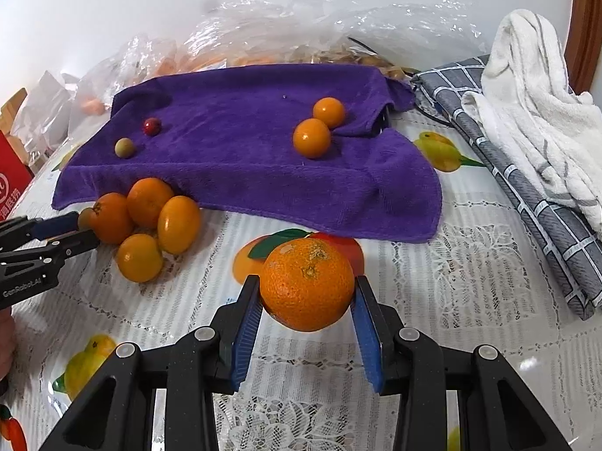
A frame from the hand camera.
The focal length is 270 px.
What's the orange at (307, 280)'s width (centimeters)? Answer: 3.8
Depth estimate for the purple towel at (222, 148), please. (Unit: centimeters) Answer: 24.6
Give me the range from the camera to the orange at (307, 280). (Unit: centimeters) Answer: 10.0
